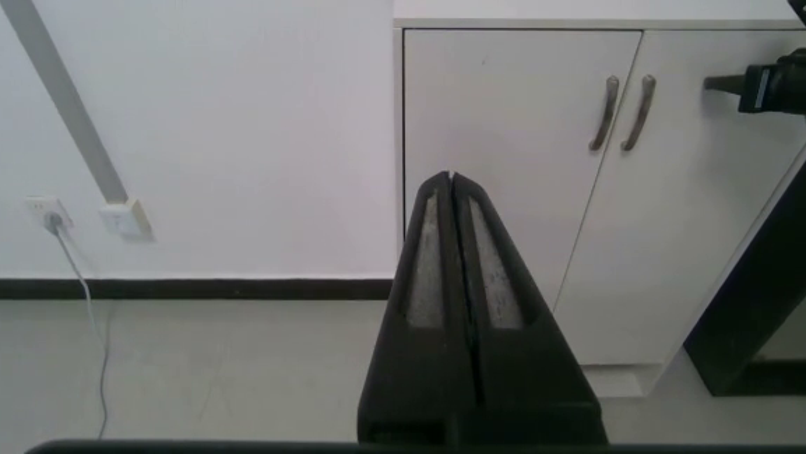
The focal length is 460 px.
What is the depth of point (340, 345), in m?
0.966
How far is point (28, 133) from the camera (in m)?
0.778
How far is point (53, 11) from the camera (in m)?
0.653
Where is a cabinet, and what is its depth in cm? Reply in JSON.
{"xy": [511, 133], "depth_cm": 48.9}
